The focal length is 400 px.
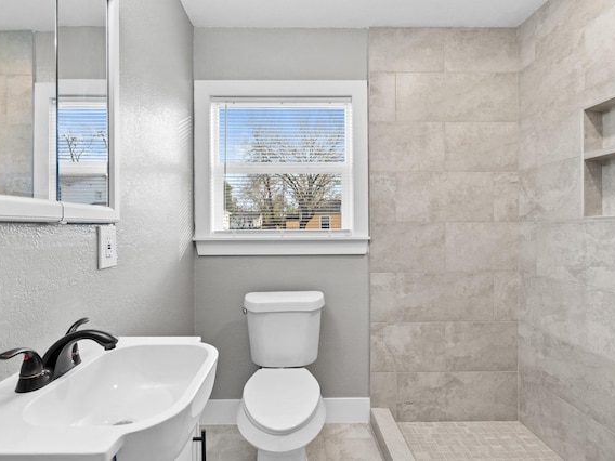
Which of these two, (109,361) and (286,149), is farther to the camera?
(286,149)

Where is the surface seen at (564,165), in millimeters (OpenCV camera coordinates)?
(1254, -320, 1999)

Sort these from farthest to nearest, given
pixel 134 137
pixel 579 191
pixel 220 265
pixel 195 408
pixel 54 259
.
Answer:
pixel 220 265 → pixel 579 191 → pixel 134 137 → pixel 54 259 → pixel 195 408

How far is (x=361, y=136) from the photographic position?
2378 millimetres

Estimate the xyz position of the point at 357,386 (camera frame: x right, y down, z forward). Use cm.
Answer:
(30, 93, 241)

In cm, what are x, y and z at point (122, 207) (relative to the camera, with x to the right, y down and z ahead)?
(-64, -8, 139)

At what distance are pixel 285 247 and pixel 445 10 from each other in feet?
5.15

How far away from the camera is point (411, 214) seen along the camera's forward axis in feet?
7.84

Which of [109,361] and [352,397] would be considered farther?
[352,397]

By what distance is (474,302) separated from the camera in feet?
7.87

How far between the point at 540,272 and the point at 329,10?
181 centimetres

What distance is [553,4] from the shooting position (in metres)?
2.07

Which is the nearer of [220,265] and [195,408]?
[195,408]

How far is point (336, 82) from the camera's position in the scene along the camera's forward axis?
2.37 meters

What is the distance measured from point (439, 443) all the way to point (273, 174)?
173 centimetres

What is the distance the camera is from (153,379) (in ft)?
3.70

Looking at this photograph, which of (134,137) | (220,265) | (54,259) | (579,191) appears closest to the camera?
(54,259)

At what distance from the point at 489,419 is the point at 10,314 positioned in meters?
2.48

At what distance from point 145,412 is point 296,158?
5.52 ft

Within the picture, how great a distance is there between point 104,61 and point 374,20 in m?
1.60

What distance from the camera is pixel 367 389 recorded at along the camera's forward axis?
241 cm

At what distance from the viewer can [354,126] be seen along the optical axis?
237 centimetres

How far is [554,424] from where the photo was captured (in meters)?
2.07
